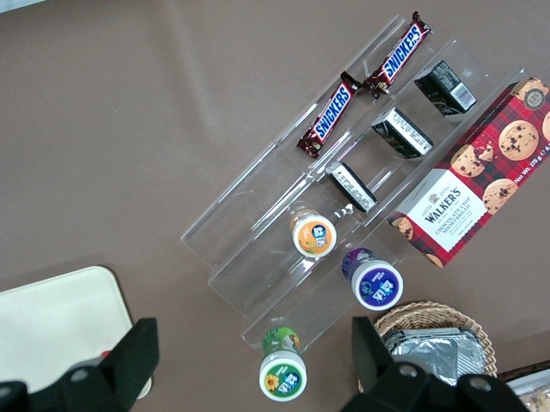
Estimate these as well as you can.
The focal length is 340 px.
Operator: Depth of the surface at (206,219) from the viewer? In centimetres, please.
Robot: 57.0 cm
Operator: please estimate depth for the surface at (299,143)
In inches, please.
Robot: 21.1 in
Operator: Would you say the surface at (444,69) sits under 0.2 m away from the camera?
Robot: No
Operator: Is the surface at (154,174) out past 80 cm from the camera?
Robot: No
